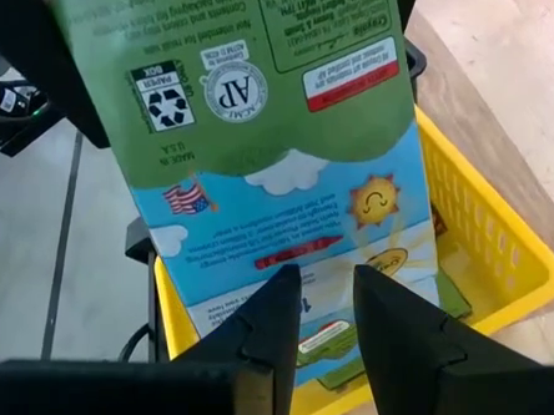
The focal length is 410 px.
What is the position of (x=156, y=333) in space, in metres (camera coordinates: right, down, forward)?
(-0.082, 0.087, 0.280)

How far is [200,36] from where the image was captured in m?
0.078

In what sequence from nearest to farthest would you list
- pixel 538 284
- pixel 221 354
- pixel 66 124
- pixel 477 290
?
pixel 221 354, pixel 538 284, pixel 477 290, pixel 66 124

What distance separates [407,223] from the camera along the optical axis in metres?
0.110

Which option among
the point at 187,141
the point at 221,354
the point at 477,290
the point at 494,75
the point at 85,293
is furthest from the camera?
the point at 85,293

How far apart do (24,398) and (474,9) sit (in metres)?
0.296

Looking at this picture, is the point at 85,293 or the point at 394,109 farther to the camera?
the point at 85,293

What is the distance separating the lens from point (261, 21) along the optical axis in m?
0.078

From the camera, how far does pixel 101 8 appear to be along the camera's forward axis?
7.3 centimetres

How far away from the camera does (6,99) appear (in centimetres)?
51.3

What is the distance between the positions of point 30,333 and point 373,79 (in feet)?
6.764

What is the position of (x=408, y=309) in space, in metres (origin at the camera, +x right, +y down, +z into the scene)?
(0.025, 0.019, 0.076)

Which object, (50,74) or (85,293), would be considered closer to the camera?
(50,74)

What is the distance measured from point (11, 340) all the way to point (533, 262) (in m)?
2.164

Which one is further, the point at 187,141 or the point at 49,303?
the point at 49,303

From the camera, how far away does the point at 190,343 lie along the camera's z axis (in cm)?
19.1

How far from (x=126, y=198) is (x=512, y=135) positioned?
178.4cm

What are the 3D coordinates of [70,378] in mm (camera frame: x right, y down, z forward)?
(-18, 15, 35)

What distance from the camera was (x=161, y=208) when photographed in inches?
3.66

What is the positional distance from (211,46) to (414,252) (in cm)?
7.7

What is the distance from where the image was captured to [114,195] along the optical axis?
1874 mm

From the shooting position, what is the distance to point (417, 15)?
0.902 ft

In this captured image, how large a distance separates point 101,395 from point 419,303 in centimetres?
6.1
